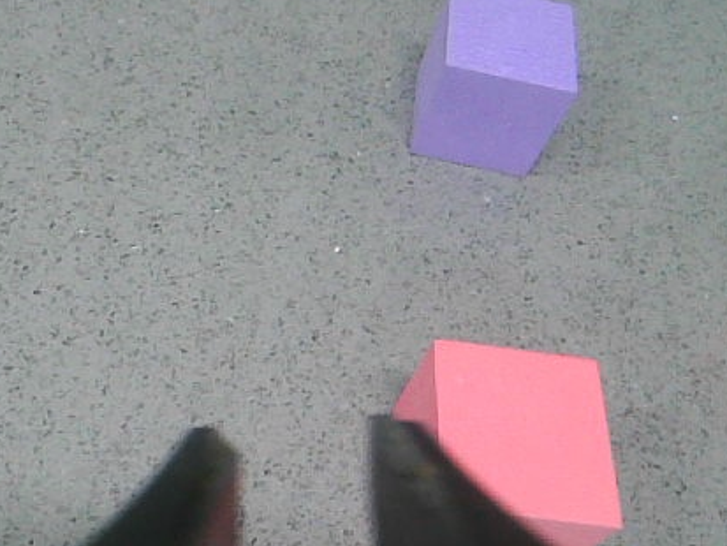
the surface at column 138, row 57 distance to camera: 430 millimeters
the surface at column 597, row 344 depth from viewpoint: 394 millimeters
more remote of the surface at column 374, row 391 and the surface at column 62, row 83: the surface at column 62, row 83
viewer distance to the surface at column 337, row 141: 427 millimeters
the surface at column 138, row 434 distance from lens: 323 millimeters
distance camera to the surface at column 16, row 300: 342 millimeters
